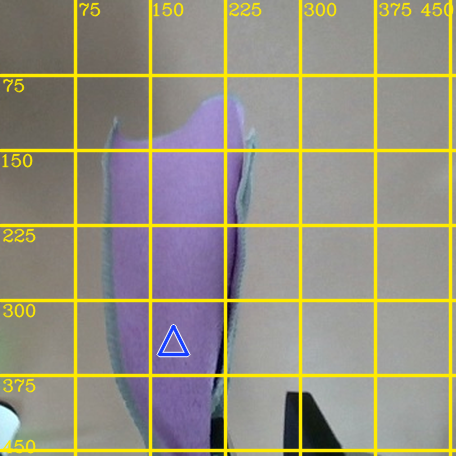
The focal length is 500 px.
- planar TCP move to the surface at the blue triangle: Right 0.5 inches; up 0.5 inches.
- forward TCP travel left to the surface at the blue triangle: 1.7 inches.
